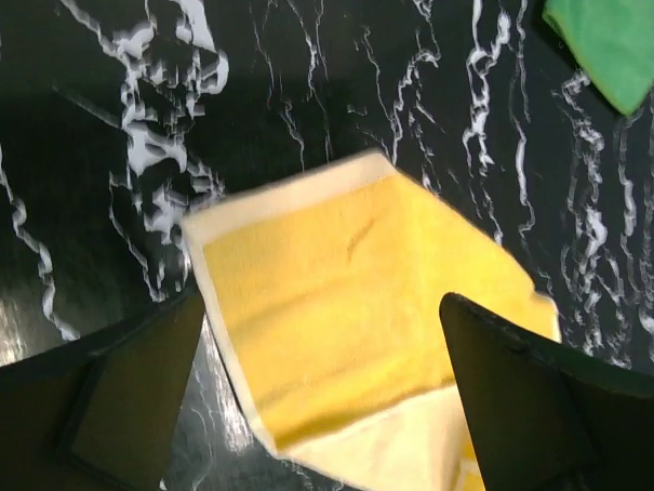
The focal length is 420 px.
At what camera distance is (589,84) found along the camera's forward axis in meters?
0.350

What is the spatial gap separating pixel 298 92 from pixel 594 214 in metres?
0.288

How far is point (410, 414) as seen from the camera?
294 millimetres

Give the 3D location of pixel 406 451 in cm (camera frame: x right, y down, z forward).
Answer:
(5.7, 14.6, 29.5)

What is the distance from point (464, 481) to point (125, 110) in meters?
0.337

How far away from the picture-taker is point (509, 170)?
317 mm

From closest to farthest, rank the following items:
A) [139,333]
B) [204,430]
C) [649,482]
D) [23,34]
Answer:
[649,482]
[139,333]
[23,34]
[204,430]

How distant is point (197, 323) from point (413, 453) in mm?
221

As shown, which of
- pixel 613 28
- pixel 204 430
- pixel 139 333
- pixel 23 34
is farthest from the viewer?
pixel 613 28

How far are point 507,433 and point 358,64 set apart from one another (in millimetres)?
218

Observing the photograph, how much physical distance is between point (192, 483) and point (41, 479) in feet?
0.621

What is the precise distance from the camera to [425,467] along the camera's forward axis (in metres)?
0.305

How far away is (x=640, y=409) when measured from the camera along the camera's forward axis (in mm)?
59

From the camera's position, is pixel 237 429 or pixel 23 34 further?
pixel 237 429

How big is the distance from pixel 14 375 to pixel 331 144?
0.669 feet

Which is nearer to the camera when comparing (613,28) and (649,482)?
(649,482)

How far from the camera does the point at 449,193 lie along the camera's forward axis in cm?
29.2

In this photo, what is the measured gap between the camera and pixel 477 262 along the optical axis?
292mm

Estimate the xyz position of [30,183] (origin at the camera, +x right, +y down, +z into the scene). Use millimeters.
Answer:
(-132, -28, 186)

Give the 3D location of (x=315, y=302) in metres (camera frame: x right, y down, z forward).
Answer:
(-0.007, 0.034, 0.251)

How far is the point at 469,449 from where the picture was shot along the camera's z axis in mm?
323

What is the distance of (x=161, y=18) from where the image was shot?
0.203 m

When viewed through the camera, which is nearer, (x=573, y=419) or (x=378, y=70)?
(x=573, y=419)
